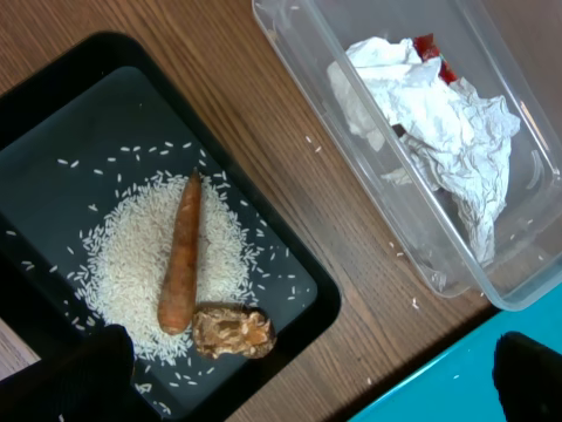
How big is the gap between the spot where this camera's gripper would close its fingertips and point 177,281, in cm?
21.2

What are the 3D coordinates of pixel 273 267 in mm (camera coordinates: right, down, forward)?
(-6, 48, 325)

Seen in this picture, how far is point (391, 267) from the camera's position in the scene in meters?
0.340

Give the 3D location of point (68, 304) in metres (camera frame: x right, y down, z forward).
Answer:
(-0.164, 0.072, 0.309)

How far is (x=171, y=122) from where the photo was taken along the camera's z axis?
1.030ft

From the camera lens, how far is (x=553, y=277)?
24.3 centimetres

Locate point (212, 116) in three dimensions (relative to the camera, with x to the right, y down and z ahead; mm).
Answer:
(-56, -78, 322)

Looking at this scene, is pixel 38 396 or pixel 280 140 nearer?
pixel 38 396

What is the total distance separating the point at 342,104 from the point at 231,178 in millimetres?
110

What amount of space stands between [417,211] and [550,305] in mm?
191

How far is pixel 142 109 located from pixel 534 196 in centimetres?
36.7

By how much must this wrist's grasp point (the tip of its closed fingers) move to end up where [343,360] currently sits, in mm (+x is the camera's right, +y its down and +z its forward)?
(48, 99, 241)

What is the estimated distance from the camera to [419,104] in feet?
0.943

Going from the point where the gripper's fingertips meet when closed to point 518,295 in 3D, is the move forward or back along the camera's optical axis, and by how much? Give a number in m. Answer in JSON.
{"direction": "forward", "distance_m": 0.151}

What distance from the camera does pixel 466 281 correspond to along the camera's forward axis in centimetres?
33.0

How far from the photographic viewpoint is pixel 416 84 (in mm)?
285

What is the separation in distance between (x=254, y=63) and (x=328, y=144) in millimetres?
92

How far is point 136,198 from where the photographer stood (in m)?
0.311

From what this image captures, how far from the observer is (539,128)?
34.3 cm

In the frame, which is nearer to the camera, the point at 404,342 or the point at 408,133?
the point at 408,133

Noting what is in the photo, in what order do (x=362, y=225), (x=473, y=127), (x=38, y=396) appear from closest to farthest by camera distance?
(x=38, y=396) < (x=473, y=127) < (x=362, y=225)

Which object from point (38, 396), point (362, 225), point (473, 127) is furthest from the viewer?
point (362, 225)

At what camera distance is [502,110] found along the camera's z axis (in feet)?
0.960

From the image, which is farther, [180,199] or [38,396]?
[180,199]

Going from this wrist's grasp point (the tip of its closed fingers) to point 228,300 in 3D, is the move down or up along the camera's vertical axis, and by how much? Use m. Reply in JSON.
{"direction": "down", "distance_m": 0.040}

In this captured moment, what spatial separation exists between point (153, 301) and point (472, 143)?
28.8 cm

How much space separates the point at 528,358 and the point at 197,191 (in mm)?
266
